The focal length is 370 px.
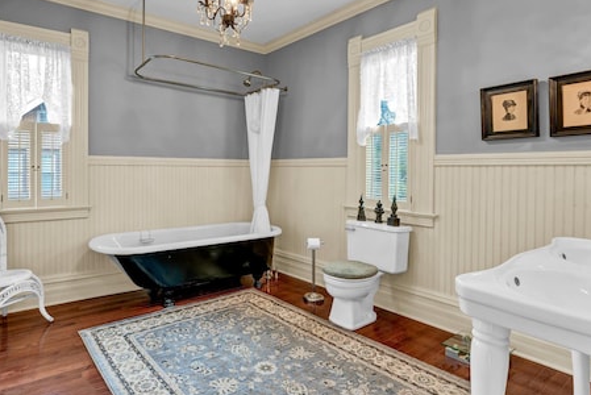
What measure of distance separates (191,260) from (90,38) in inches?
92.4

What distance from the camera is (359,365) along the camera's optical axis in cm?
249

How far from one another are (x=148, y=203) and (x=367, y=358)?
2.57 m

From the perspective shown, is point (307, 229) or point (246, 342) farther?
point (307, 229)

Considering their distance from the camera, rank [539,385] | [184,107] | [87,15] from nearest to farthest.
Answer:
[539,385] < [87,15] < [184,107]

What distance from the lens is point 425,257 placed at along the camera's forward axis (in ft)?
10.7

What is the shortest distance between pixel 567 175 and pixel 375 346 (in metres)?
1.65

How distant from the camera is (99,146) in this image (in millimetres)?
3424

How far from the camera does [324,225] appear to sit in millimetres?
4099

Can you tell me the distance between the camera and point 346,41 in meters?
3.76

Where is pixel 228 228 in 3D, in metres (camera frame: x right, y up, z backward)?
(-0.81, -0.36, -4.32)

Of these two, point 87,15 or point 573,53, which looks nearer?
point 573,53

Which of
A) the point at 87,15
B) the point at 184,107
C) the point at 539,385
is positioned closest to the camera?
the point at 539,385

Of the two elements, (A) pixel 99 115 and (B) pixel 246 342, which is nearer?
(B) pixel 246 342

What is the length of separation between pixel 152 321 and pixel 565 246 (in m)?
2.78

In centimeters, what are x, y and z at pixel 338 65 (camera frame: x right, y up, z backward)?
(43, 139, -387)

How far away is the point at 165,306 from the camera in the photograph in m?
3.22

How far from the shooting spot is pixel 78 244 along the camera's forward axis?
3331 millimetres

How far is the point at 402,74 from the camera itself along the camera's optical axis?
3308 millimetres

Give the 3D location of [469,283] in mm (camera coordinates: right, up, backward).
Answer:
(576, -287, -1357)

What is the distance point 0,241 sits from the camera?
2.76m

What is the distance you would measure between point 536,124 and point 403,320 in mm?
1783

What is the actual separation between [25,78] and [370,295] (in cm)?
349
